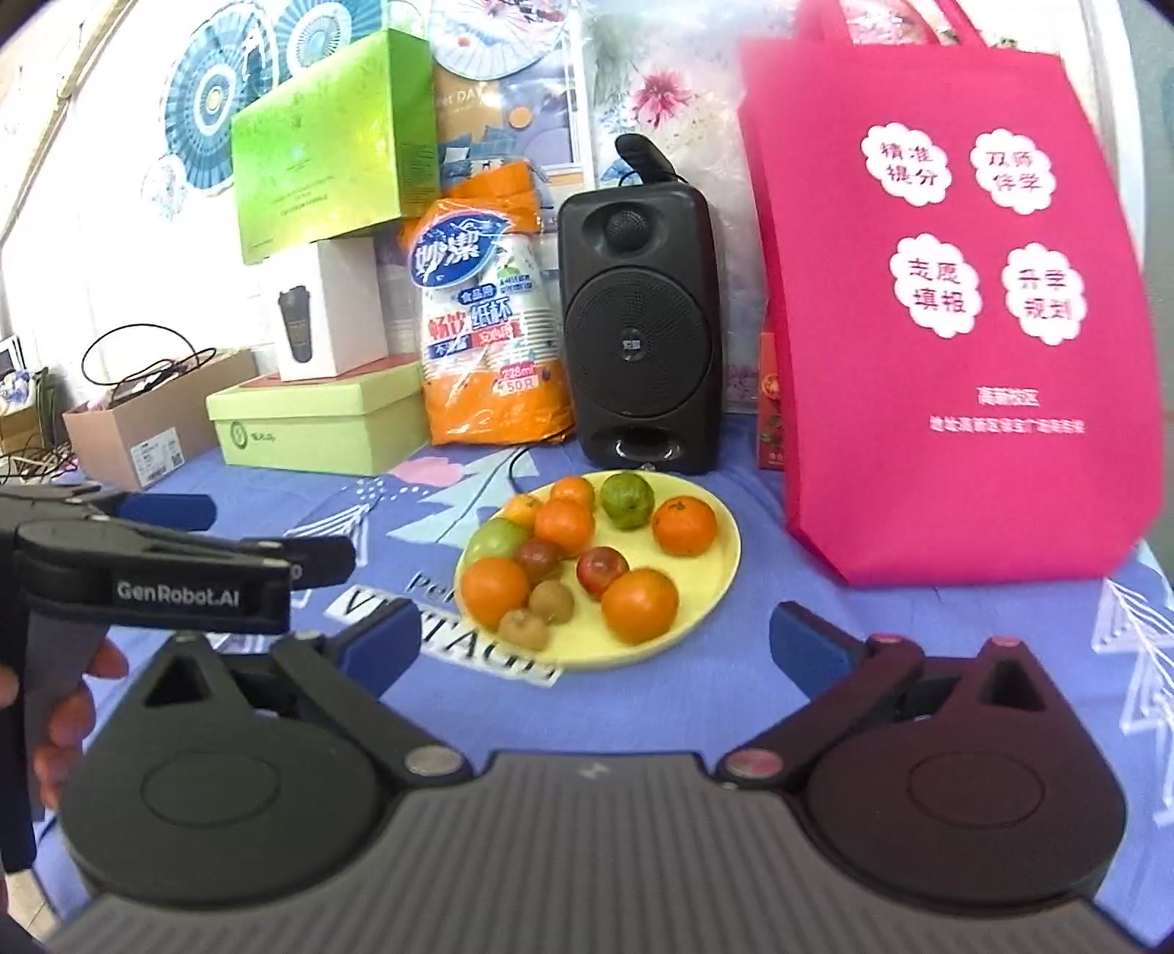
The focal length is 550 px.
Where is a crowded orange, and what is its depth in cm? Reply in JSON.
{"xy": [640, 605], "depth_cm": 29.7}
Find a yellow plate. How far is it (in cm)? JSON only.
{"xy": [723, 569], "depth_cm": 34.6}
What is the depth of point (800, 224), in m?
0.321
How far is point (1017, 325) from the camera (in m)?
0.288
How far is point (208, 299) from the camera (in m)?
0.734
